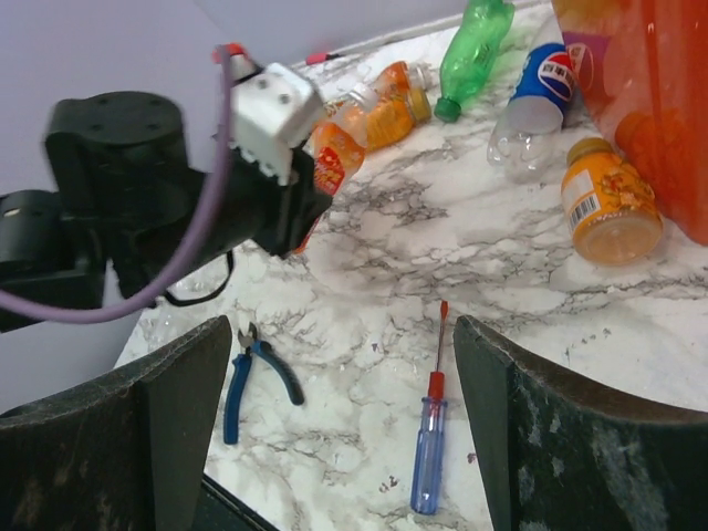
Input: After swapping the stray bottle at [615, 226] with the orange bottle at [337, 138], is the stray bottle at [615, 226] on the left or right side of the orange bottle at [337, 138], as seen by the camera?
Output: left
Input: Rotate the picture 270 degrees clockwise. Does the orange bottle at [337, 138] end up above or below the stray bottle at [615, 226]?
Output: below
